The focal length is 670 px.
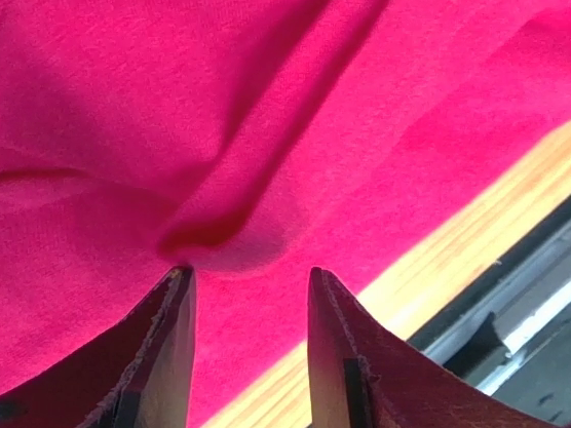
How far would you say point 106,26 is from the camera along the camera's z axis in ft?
0.39

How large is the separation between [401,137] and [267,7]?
0.05 meters

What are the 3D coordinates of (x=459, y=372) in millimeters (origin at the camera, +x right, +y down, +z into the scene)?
(66, 60, 257)

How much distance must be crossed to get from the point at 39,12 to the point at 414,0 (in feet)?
0.25

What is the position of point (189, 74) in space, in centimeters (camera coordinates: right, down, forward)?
(-1.9, -2.8, 13.0)

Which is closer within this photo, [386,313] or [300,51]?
[300,51]

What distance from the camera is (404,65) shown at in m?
0.15

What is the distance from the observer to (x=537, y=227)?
9.75 inches

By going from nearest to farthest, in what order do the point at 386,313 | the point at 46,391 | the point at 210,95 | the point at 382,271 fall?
the point at 46,391 → the point at 210,95 → the point at 382,271 → the point at 386,313

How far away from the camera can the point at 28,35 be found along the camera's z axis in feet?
0.36

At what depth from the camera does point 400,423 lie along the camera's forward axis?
0.07 meters

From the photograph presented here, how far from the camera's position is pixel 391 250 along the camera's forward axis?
0.19m

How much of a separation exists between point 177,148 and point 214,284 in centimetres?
4.8

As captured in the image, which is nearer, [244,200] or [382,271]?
[244,200]

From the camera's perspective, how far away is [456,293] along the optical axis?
23.0cm

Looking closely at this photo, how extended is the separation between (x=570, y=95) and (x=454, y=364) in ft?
0.38

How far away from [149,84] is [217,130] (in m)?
0.02

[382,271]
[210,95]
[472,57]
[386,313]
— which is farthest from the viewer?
[386,313]

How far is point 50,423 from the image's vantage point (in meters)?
0.07

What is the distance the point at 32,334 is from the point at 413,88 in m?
0.10

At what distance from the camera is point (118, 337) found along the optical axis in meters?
0.10

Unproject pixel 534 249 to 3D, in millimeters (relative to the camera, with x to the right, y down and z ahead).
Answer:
(93, 13, 254)

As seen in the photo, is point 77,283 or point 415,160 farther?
point 415,160
